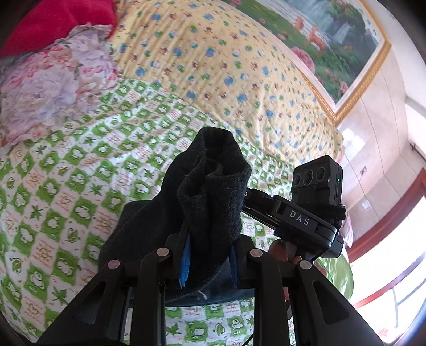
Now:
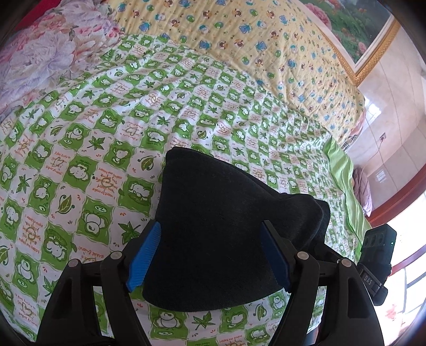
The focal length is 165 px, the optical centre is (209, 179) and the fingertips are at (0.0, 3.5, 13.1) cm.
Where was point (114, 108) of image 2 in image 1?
[110, 160]
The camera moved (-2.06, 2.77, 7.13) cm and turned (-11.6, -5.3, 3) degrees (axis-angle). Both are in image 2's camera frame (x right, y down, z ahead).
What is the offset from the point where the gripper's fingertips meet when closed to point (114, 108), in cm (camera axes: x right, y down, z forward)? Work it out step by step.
Match in image 1: (110, 160)
Lens distortion: too large to triangulate
Estimated depth ≈ 22.2 cm
Right of the camera ≈ -15.7 cm
Down from the camera ≈ -11.6 cm
From the fingertips = (right, down, depth) - fingertips = (-15.7, -11.6, 22.2) - (0.0, 3.5, 13.1) = (-15.7, -15.1, 9.1) cm
Would closing now pinch that exact spot? no
